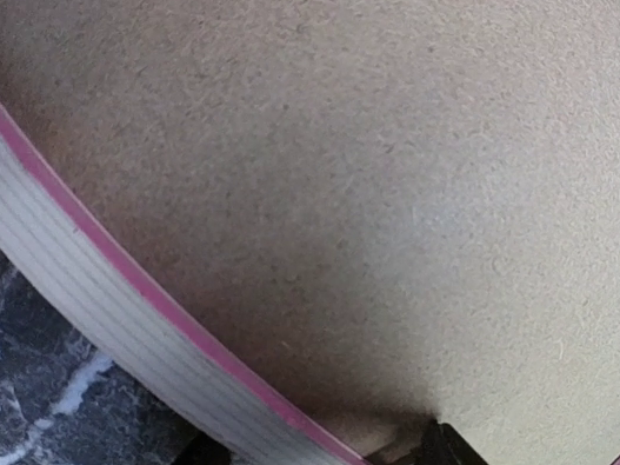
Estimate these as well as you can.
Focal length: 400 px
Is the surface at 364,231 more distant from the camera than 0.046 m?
Yes.
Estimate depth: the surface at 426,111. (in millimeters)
It's 71 mm away.
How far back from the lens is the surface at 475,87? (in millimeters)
72 mm, roughly.
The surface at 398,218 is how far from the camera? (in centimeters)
I'd say 7.7 cm.
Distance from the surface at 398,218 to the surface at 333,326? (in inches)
approx 1.0 in
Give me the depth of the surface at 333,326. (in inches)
Looks like 3.2 in.
